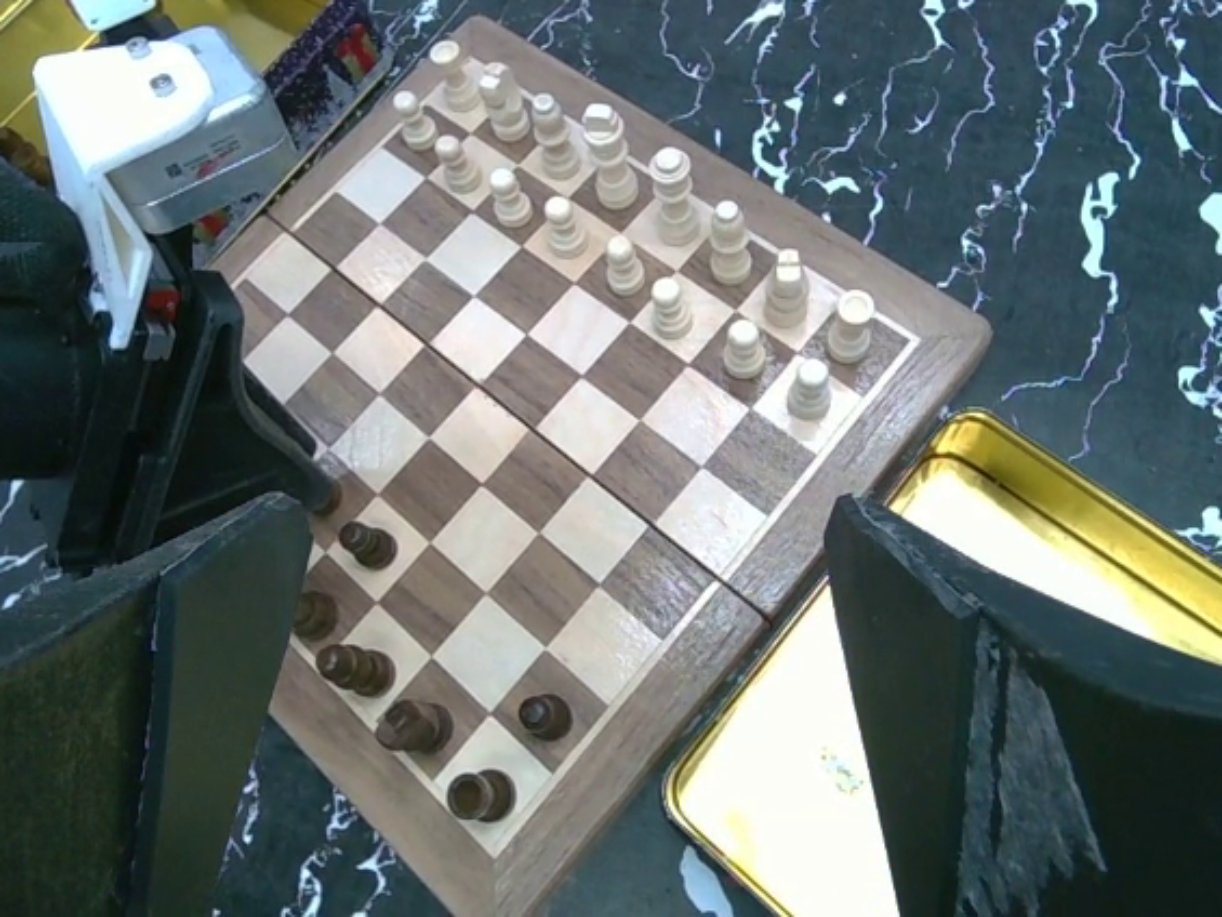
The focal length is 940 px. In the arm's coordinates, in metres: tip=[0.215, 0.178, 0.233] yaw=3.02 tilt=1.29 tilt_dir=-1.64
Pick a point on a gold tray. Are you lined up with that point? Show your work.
Gold tray: pixel (771, 799)
Where the gripper would land if lowered straight down: (686, 681)
Offset right in the picture ≈ 0.026 m
Offset up in the picture ≈ -0.038 m
Picture right, in the arm's axes = (cos(yaw), sin(yaw)) = (cos(3.02), sin(3.02)) = (-0.993, 0.121)
Picture up, in the arm's axes = (-sin(yaw), cos(yaw)) = (-0.121, -0.993)
Move = offset right × picture right + offset up × picture up = 0.026 × (-0.993, 0.121) + (-0.038) × (-0.121, -0.993) = (-0.021, 0.041) m
Goal = tip + move = (0.215, 0.178) + (-0.021, 0.041) = (0.194, 0.219) m
Length of the move = √((-0.021)² + 0.041²) = 0.046 m
Lined up (within 0.02 m)? 0.046 ≥ 0.02, so no
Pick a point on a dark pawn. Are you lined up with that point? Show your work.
Dark pawn: pixel (483, 792)
Where the gripper would land if lowered straight down: (686, 681)
Offset right in the picture ≈ -0.062 m
Offset up in the picture ≈ -0.036 m
Picture right, in the arm's axes = (cos(yaw), sin(yaw)) = (cos(3.02), sin(3.02)) = (-0.993, 0.121)
Picture up, in the arm's axes = (-sin(yaw), cos(yaw)) = (-0.121, -0.993)
Move = offset right × picture right + offset up × picture up = -0.062 × (-0.993, 0.121) + (-0.036) × (-0.121, -0.993) = (0.066, 0.028) m
Goal = tip + move = (0.215, 0.178) + (0.066, 0.028) = (0.281, 0.206) m
Length of the move = √(0.066² + 0.028²) = 0.072 m
Lined up (within 0.02 m)? 0.072 ≥ 0.02, so no
